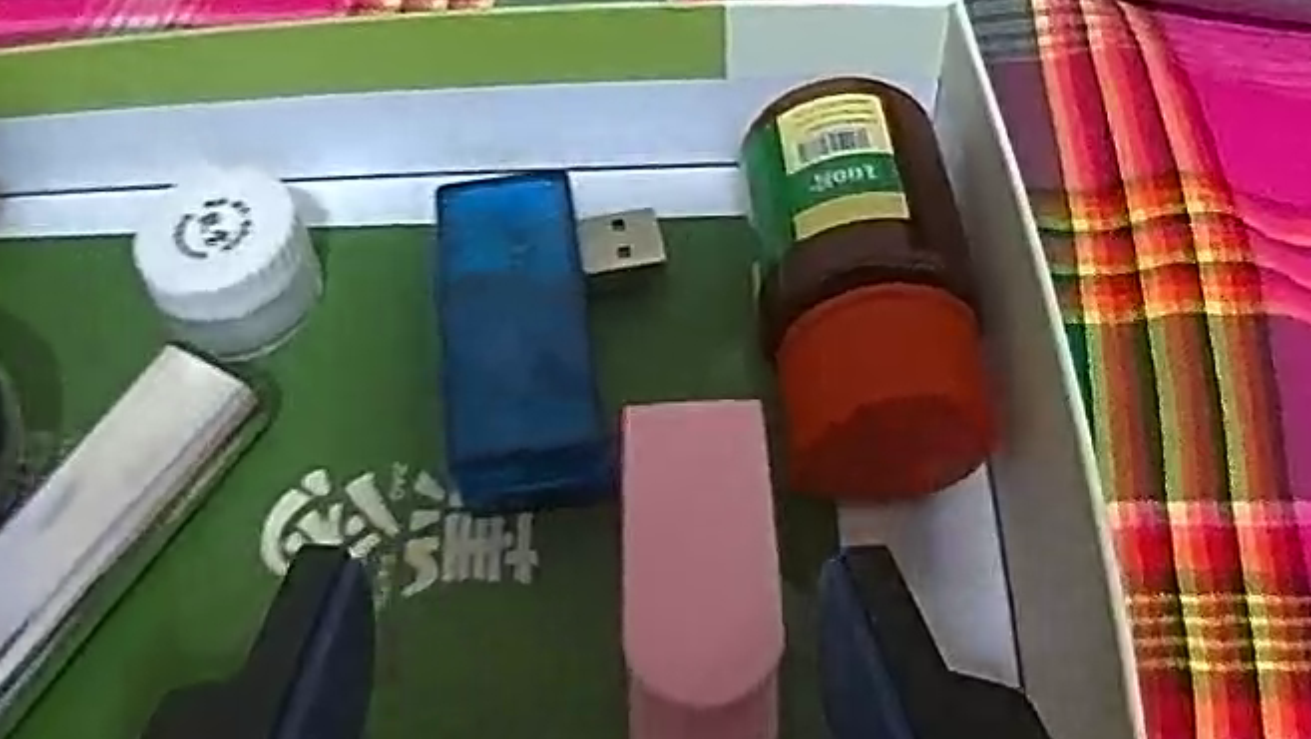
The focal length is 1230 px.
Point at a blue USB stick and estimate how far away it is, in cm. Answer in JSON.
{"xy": [523, 328], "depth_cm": 17.2}
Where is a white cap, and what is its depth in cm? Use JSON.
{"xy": [224, 248], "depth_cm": 18.3}
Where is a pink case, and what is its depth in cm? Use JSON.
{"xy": [703, 588], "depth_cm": 13.4}
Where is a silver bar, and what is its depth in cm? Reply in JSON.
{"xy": [84, 548], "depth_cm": 15.9}
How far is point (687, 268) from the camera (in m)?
0.197
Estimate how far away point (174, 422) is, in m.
0.173
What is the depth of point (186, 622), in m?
0.161
